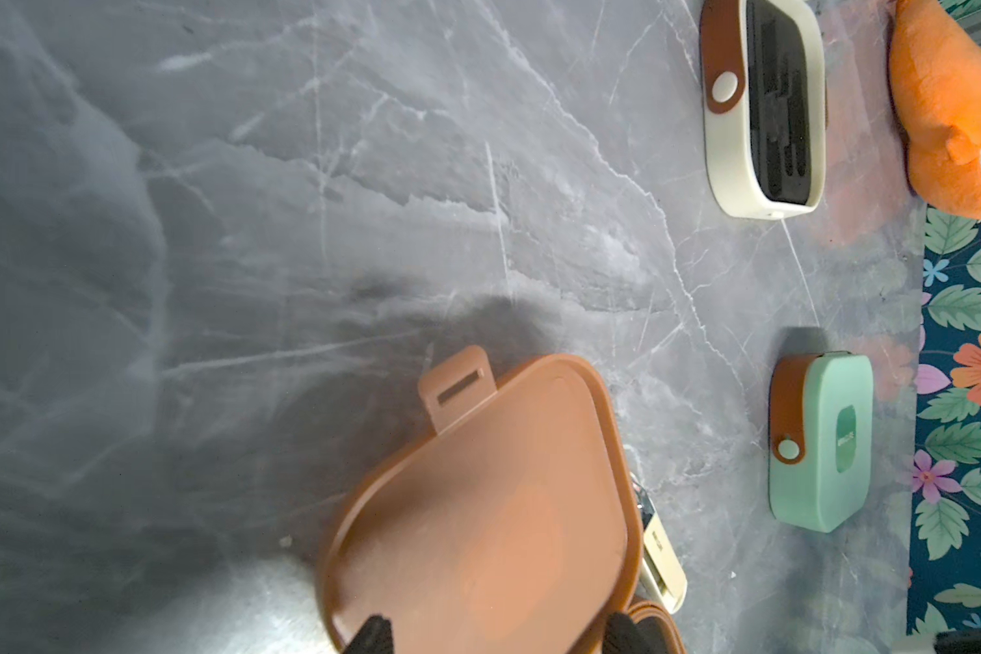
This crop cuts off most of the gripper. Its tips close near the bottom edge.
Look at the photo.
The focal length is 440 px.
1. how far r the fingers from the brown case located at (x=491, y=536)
~37 mm.
